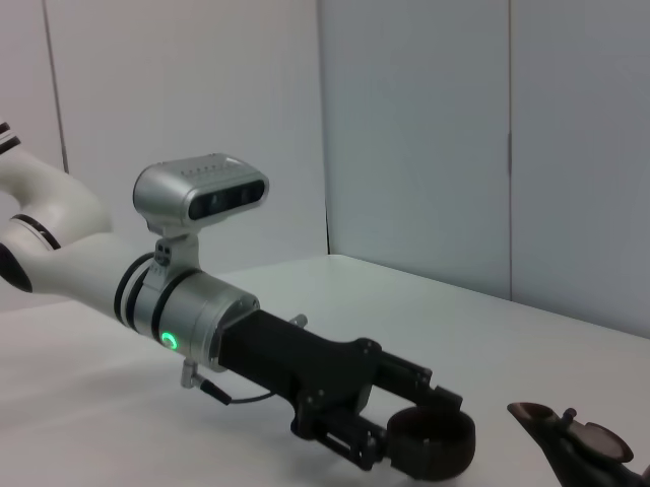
Give me the range from the camera to point column 560, row 55. (Unit: inches) Format: JSON
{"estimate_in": 25.6}
Let me know the depth of point column 42, row 366. (Unit: inches) Format: JSON
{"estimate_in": 23.8}
How far away does point column 208, row 198 sit from the point where this was shot (inches)? Format: JSON
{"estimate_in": 15.1}
Pick the nearer of point column 375, row 458 and point column 201, row 232. Format: JSON
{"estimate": "point column 375, row 458"}
In this picture, how far from the camera is point column 338, row 312 (inches)? Format: JSON
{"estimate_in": 28.9}
